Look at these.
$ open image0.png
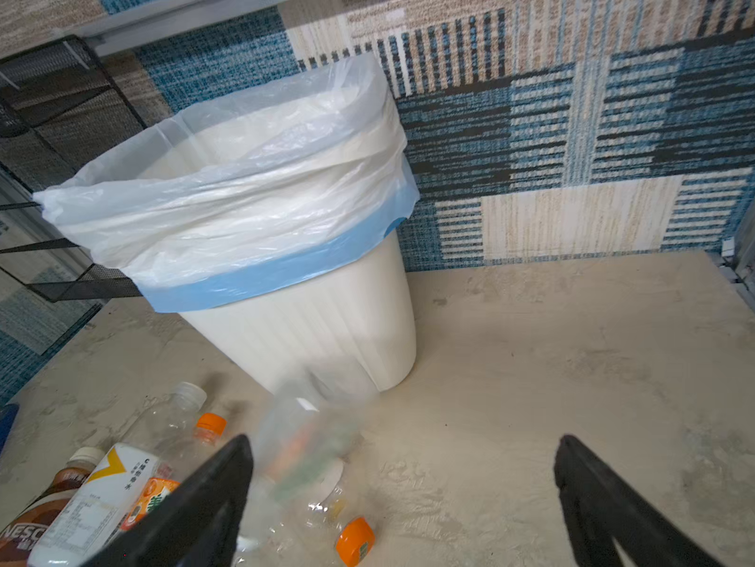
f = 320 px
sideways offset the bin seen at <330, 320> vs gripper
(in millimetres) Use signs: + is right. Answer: -64
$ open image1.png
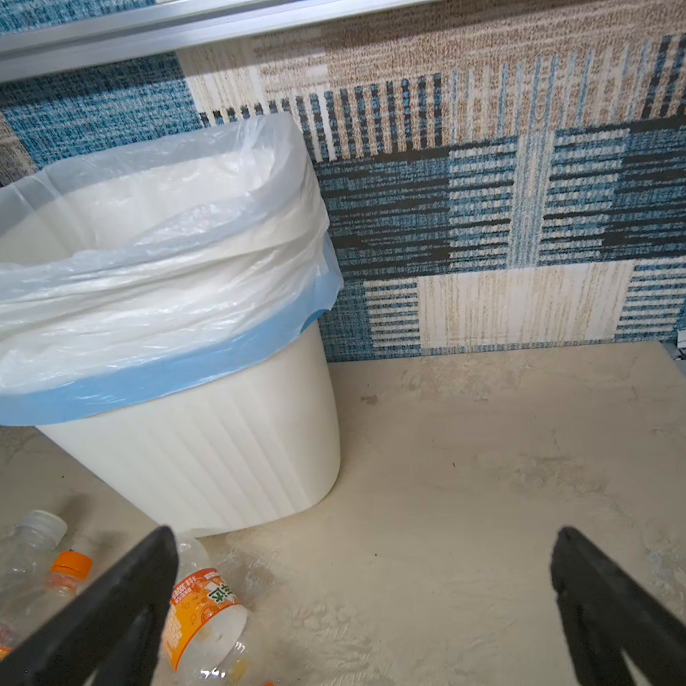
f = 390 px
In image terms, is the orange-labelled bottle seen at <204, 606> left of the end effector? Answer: yes
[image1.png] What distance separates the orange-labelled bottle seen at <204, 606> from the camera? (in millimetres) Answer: 293
